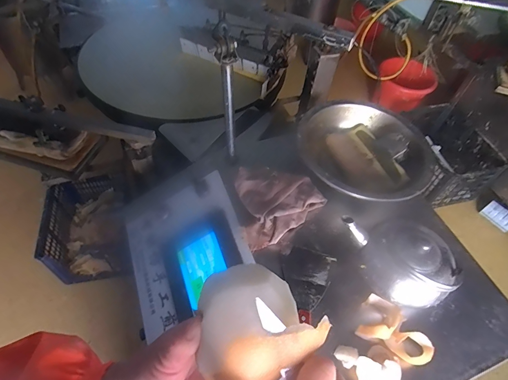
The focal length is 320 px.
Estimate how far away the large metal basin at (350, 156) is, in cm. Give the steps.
Opposite edges: (299, 121), (432, 179)
Real size ≈ 29.2 cm
Size in the image = √((432 − 299)² + (179 − 121)²) = 145 px
Depth = focal length × real size / size in the image = 320 × 29.2 / 145 = 64.4 cm
